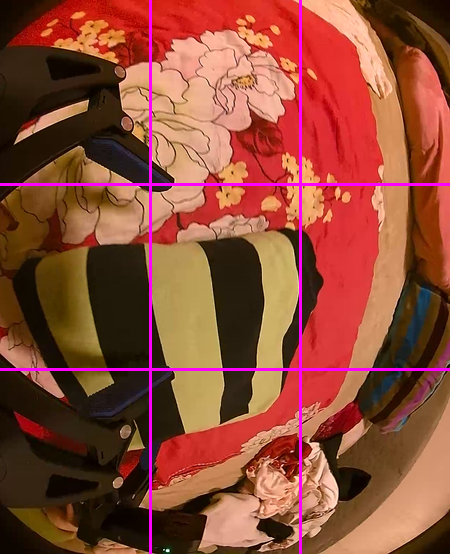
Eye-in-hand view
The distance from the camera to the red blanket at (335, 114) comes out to 196 millimeters.
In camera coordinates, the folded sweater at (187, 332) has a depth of 135 millimeters.
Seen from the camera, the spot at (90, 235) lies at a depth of 139 millimeters.
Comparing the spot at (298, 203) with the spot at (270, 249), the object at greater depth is the spot at (298, 203).
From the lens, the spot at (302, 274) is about 183 millimeters away.
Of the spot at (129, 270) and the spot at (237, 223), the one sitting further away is the spot at (237, 223).
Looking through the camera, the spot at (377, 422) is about 576 millimeters away.
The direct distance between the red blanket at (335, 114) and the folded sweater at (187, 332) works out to 309 millimeters.
